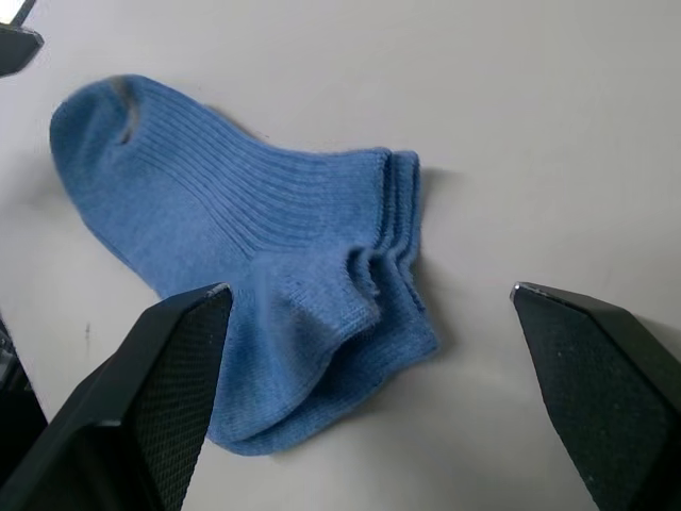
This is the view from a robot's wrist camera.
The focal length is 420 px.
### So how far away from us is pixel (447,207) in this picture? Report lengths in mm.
about 121 mm

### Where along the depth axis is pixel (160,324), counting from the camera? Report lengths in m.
about 0.071 m

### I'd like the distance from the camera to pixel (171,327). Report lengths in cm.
about 7.0 cm

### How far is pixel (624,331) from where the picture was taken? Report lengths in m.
about 0.068 m

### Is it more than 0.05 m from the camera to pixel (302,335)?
yes

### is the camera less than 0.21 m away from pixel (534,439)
yes

